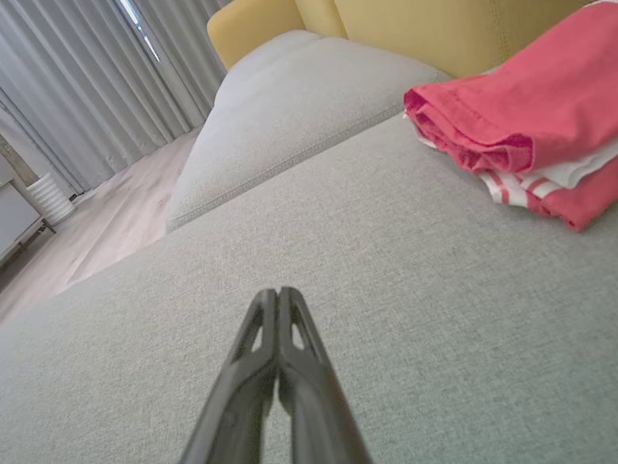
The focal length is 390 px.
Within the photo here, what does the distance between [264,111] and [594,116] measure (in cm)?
67.3

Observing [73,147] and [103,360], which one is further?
[73,147]

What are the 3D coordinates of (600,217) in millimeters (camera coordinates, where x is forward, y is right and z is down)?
(204, 144, -7)

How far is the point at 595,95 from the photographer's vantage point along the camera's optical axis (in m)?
0.223

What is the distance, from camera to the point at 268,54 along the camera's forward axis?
1.940 metres

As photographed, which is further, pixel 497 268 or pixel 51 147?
pixel 51 147

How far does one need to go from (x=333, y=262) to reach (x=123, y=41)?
377.5 cm

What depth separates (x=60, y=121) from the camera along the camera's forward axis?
348.9 cm

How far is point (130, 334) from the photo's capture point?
292mm

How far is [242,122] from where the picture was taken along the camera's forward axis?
82.5cm

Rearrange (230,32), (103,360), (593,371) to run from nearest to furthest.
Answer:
(593,371), (103,360), (230,32)

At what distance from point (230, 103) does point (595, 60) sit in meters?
1.019

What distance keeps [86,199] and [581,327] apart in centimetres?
380.9

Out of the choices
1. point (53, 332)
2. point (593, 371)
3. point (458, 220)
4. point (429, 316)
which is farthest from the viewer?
point (53, 332)

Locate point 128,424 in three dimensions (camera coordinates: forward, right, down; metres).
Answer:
(0.216, -0.108, 0.116)

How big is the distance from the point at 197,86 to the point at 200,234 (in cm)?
347.3

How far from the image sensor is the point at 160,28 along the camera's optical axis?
3276 mm

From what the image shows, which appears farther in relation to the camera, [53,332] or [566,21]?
[53,332]

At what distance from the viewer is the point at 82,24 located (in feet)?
10.468

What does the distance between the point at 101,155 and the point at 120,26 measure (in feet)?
3.730

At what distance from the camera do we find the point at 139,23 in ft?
10.627

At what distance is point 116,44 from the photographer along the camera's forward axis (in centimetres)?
328.7

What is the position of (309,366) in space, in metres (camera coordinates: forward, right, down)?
(0.076, 0.000, 0.027)
